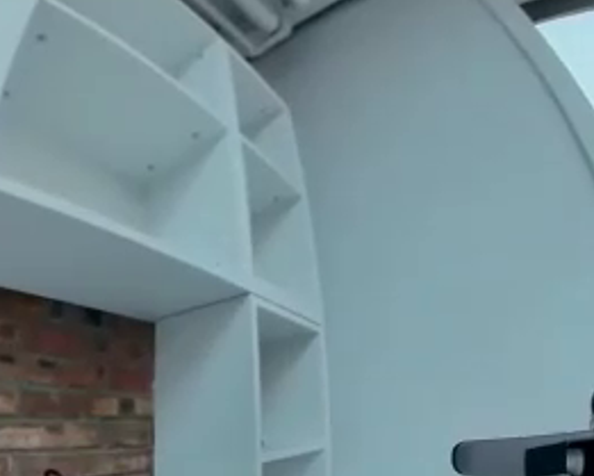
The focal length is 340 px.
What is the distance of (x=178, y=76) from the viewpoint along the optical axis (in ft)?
2.757

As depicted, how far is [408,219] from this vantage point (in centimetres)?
108.7

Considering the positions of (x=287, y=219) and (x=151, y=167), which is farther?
(x=287, y=219)

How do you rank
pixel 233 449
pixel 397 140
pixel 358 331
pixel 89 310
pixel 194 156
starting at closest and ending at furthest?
pixel 233 449
pixel 89 310
pixel 194 156
pixel 358 331
pixel 397 140

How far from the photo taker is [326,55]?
1.516m

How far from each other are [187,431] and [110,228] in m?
0.367

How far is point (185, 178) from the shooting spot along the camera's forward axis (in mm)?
680

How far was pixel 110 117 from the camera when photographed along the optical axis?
1.846 ft

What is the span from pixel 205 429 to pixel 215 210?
0.373m

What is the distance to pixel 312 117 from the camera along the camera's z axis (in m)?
1.413

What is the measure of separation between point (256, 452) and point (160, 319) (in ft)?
1.027

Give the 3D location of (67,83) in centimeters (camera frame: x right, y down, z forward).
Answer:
(-33.1, -27.4, 47.7)

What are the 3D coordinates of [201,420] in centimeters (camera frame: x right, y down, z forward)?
(-13.7, 28.5, 48.1)

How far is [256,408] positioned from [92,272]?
302 mm

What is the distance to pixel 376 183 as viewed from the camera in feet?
3.871

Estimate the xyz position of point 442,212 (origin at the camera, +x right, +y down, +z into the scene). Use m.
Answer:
(0.408, -0.081, 1.053)

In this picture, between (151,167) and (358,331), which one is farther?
(358,331)

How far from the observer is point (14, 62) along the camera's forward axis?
1.341 ft

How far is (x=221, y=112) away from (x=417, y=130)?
0.720m

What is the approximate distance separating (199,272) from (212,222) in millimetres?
172

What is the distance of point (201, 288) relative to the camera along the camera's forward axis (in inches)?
19.51

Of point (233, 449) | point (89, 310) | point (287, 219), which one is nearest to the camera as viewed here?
point (233, 449)

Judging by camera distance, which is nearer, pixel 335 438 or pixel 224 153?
pixel 224 153
